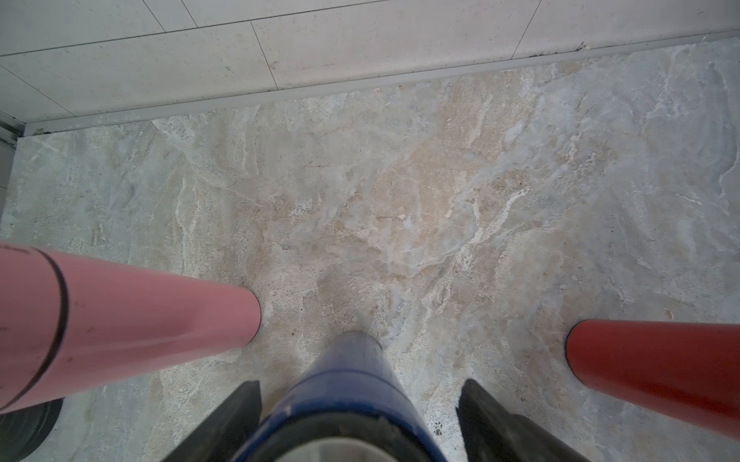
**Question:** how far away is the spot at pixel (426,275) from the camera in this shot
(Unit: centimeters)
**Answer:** 28.5 cm.

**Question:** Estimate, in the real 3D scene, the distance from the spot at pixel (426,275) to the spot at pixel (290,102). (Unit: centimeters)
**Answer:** 27.2 cm.

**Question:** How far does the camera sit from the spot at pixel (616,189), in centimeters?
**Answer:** 29.4 cm.

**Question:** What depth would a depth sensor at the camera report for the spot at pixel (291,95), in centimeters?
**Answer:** 34.5 cm.

